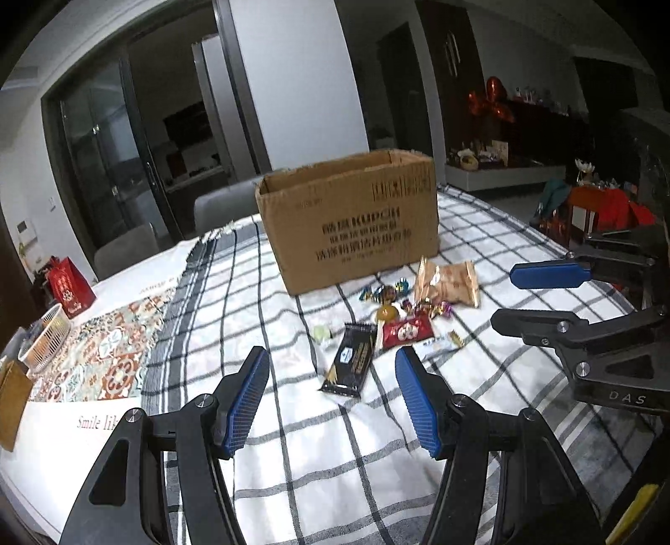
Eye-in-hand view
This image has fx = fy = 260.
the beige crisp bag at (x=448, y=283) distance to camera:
28.0 cm
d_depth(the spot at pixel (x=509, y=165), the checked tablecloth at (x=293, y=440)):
182.5 cm
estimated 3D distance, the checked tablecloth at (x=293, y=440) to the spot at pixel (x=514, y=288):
32.0 cm
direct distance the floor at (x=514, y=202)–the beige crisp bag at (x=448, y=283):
267.7 cm
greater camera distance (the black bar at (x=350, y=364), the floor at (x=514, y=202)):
the floor
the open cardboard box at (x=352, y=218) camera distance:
31.3 cm
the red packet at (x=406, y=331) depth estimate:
25.2 cm
